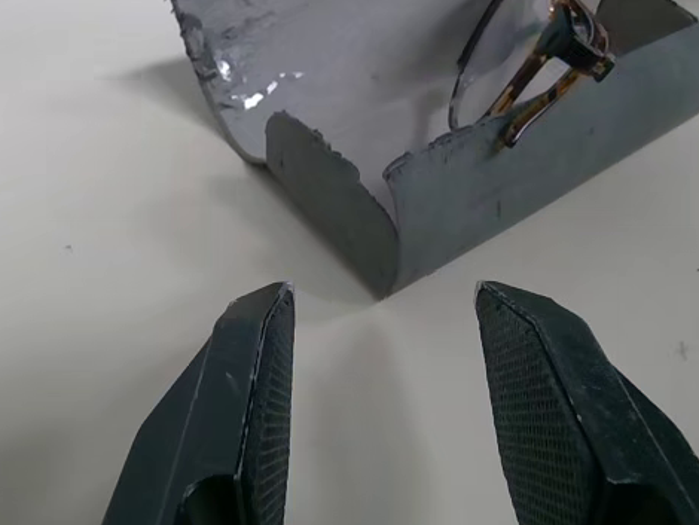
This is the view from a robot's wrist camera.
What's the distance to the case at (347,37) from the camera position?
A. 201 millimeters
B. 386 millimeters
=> A.
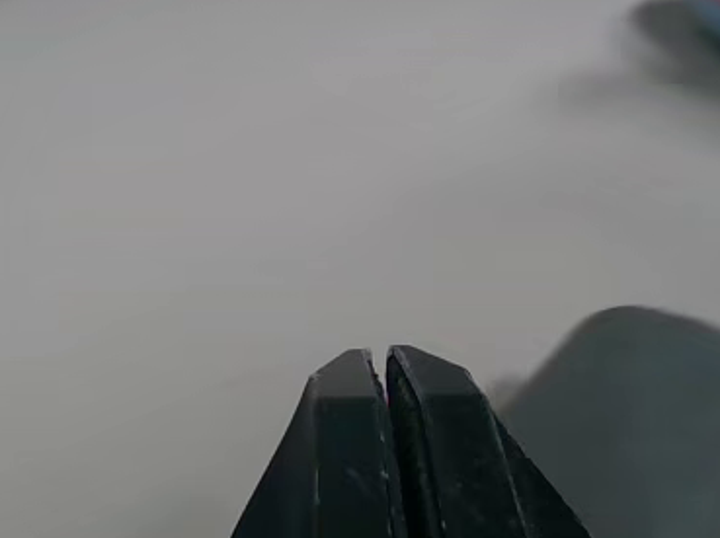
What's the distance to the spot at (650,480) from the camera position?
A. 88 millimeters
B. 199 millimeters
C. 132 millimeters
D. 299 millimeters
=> C.
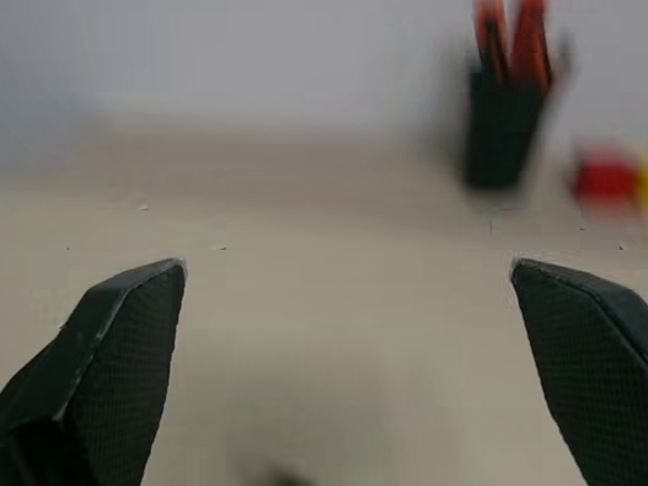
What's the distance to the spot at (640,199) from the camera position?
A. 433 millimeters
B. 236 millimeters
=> A.
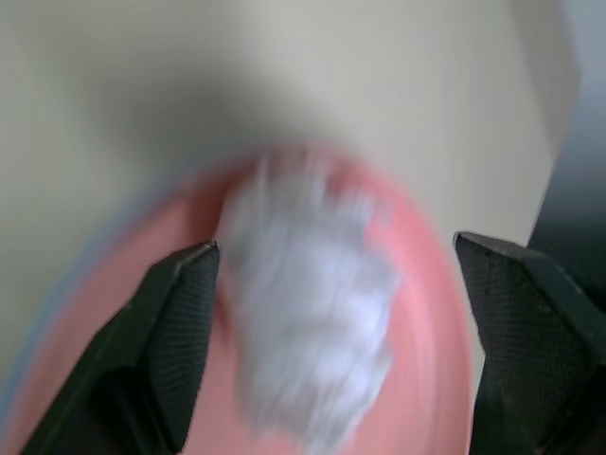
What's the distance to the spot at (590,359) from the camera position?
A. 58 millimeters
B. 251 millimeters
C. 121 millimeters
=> A.
